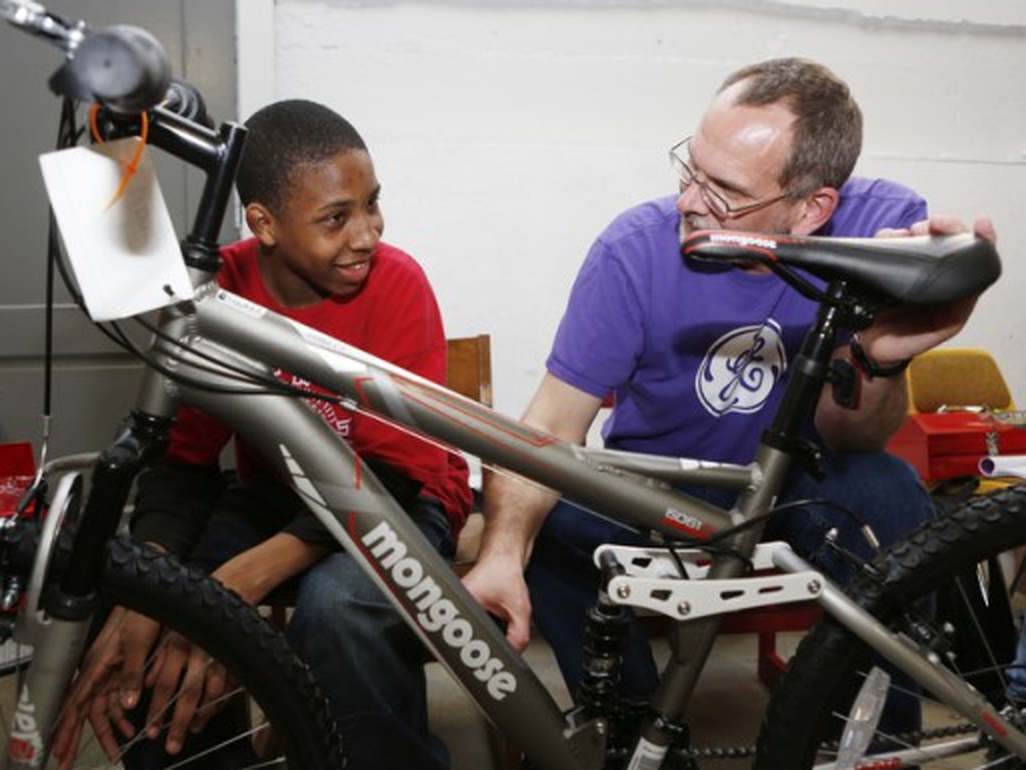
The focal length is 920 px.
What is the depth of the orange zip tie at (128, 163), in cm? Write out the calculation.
Opposite edges: (92, 104), (108, 208)
Actual size ≈ 9.0 cm
Size in pixels = sqrt((108 - 92)^2 + (208 - 104)^2) = 105 px
Depth = focal length * actual size / size in pixels = 920 * 9.0 / 105 = 78.9 cm
